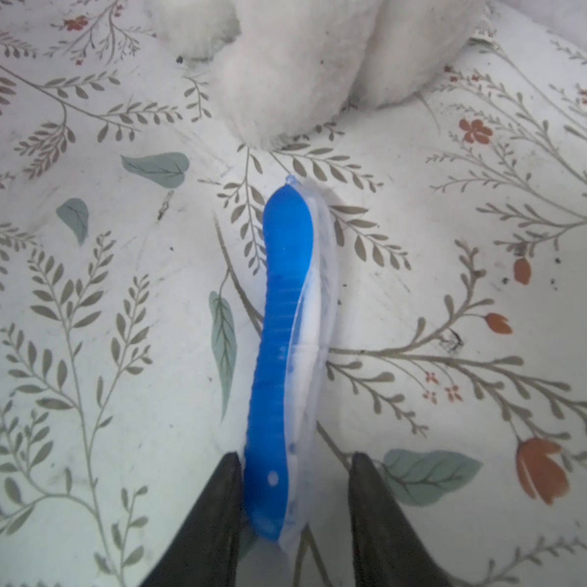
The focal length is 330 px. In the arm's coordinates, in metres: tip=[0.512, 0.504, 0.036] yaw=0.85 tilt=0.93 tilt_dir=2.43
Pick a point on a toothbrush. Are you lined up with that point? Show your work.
Toothbrush: pixel (313, 290)
Going straight down, the gripper lands at: (296, 474)
Gap right in the image: about 0.005 m
Gap up in the image: about 0.047 m
Image right, in the arm's axes = (cos(yaw), sin(yaw)) = (cos(0.85), sin(0.85)) = (0.660, 0.751)
Image up, in the arm's axes = (-sin(yaw), cos(yaw)) = (-0.751, 0.660)
Move = gap right * image right + gap up * image up = 0.005 * (0.660, 0.751) + 0.047 * (-0.751, 0.660) = (-0.032, 0.035) m
Target = tip + move = (0.512, 0.504) + (-0.032, 0.035) = (0.480, 0.539) m
Length of the move = sqrt((-0.032)^2 + 0.035^2) = 0.047 m
Lined up (within 0.02 m)? 0.047 >= 0.02, so no
